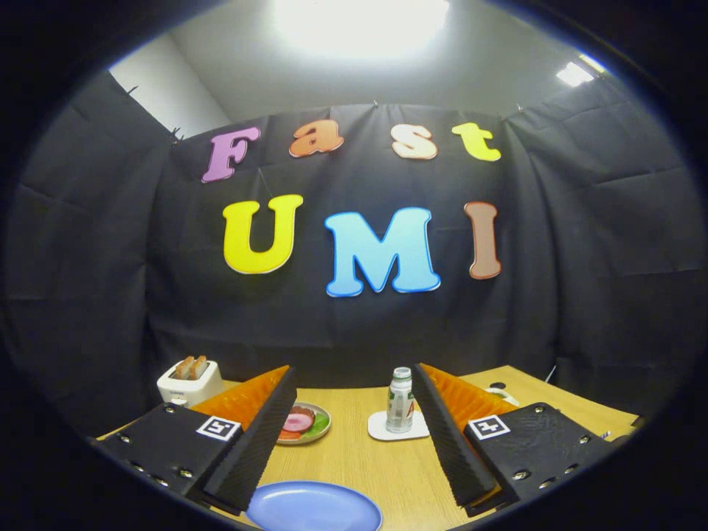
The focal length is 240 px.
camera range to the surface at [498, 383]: 56.9 cm
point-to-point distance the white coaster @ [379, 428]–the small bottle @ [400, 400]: 14.5 cm
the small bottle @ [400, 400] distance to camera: 37.6 cm
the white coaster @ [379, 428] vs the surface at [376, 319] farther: The surface at [376, 319]
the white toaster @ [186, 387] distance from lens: 30.2 cm
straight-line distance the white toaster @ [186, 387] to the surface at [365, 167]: 80.9 cm
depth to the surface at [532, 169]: 69.8 cm
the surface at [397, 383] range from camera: 39.1 cm
